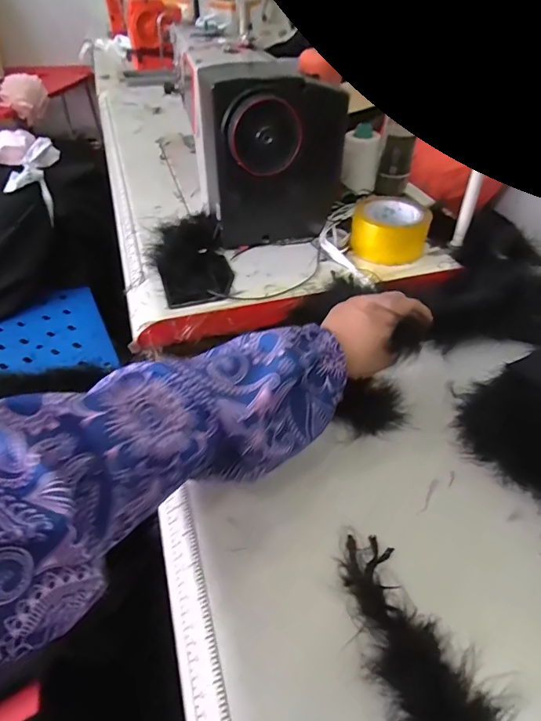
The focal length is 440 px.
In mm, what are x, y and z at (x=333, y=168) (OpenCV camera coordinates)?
(88, -268, 610)

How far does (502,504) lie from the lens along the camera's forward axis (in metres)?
0.355

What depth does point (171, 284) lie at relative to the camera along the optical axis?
56.7 cm

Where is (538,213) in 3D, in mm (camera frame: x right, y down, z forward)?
(610, -335, 995)

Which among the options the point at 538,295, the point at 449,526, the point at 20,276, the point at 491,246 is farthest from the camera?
the point at 20,276

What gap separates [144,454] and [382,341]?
211 mm

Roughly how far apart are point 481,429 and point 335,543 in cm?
17.8

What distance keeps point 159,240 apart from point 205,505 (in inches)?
16.27

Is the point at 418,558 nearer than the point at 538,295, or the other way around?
the point at 418,558

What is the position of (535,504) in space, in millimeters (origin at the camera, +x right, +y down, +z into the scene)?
(214, 116, 353)

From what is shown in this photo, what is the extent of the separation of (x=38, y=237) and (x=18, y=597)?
101.4 centimetres

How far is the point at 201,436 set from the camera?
28.6cm

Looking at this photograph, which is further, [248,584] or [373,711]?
[248,584]

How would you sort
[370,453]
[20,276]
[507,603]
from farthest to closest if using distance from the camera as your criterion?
1. [20,276]
2. [370,453]
3. [507,603]

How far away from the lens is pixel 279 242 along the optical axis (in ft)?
2.186

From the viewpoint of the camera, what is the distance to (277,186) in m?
0.592

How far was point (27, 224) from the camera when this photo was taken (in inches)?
39.31

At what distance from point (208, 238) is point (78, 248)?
61.7 centimetres

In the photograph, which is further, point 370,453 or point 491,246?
point 491,246

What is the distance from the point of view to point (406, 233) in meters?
0.614

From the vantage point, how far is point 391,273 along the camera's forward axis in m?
0.615

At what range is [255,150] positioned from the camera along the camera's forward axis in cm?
54.7

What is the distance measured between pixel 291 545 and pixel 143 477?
5.30 inches
